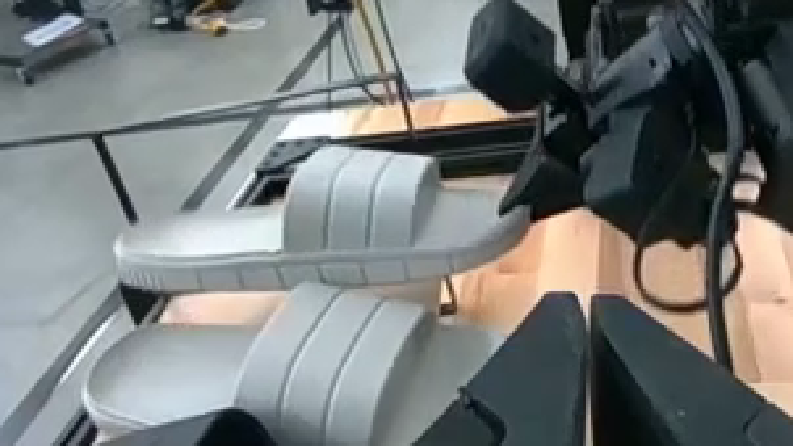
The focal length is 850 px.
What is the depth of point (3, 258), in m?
2.631
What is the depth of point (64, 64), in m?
4.238
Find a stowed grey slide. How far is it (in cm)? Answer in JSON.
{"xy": [350, 371], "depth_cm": 41.4}
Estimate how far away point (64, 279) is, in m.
2.454
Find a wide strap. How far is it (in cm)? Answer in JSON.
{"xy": [361, 190], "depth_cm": 47.9}
